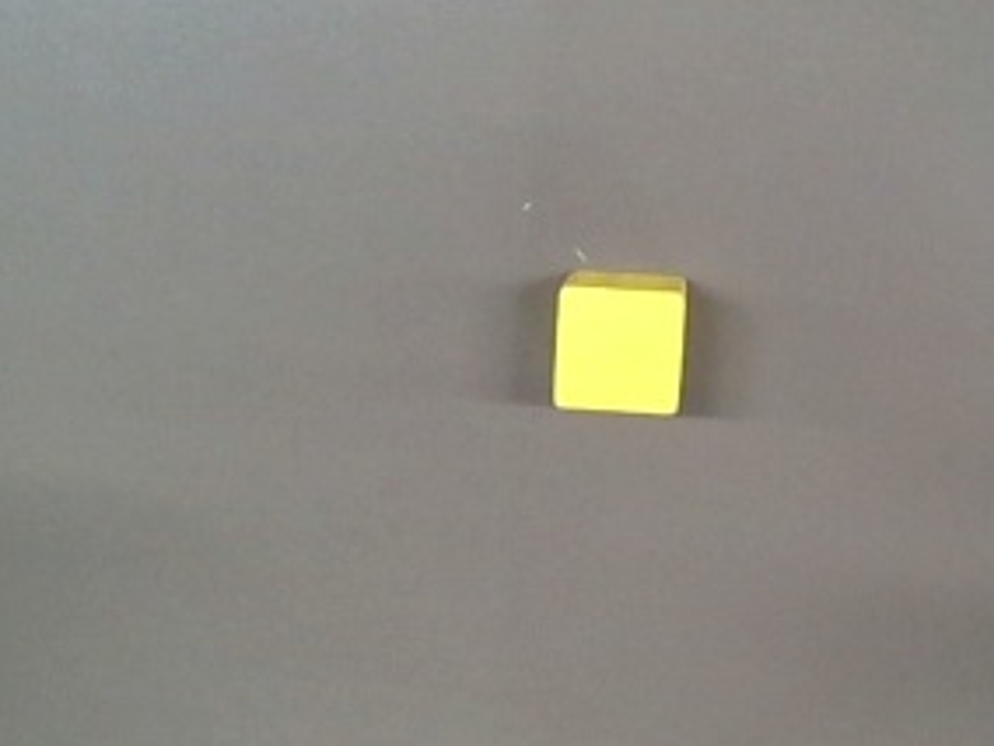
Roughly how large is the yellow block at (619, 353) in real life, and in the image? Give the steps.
True size ≈ 5.6 cm
Endpoints: (616, 413), (625, 273)
Apparent size = √((625 - 616)² + (413 - 273)²) = 140 px
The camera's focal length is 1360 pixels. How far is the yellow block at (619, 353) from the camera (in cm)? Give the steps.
Distance = focal length × true size / apparent size = 1360 × 5.6 / 140 = 54.4 cm
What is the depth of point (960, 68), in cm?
55.7
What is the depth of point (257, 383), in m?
0.592
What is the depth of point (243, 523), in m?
0.606
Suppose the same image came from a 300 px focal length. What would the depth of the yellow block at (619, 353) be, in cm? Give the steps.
Distance = focal length × true size / apparent size = 300 × 5.6 / 140 = 12.0 cm
